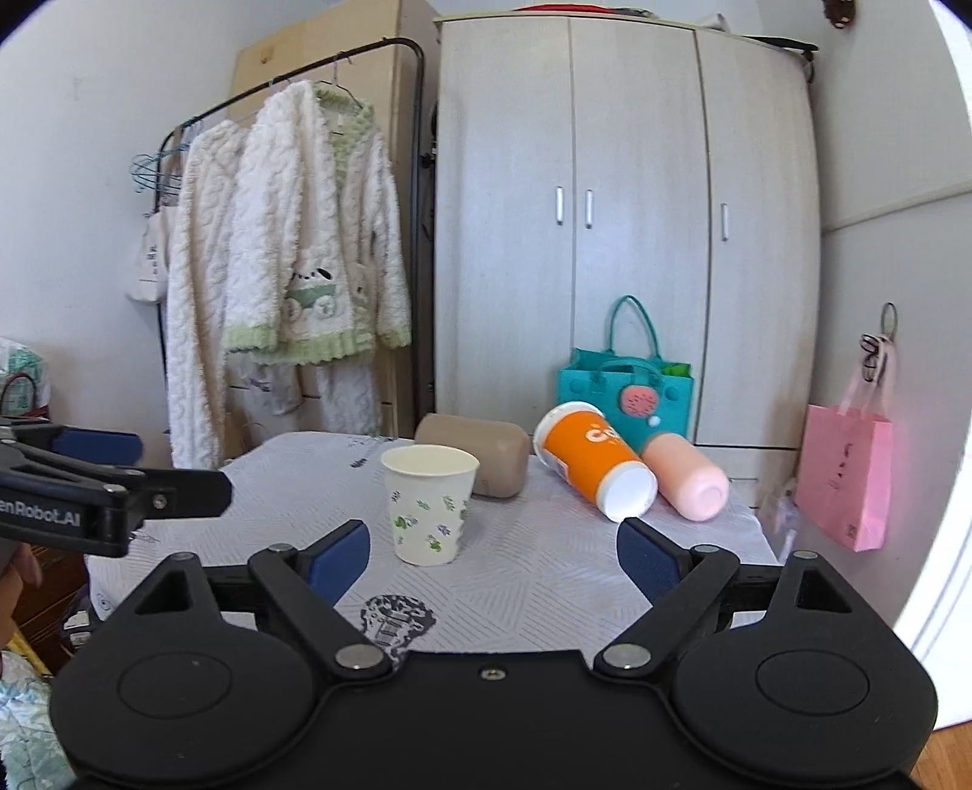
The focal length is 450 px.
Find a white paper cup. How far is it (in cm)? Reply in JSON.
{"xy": [430, 481], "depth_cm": 30.8}
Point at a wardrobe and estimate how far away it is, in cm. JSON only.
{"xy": [612, 157], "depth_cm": 94.4}
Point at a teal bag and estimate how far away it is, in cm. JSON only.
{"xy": [643, 396], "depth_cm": 88.9}
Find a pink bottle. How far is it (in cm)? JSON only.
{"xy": [693, 484], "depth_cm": 38.9}
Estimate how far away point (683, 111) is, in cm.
87.2
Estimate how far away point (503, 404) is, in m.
1.17
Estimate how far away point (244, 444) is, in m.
1.45
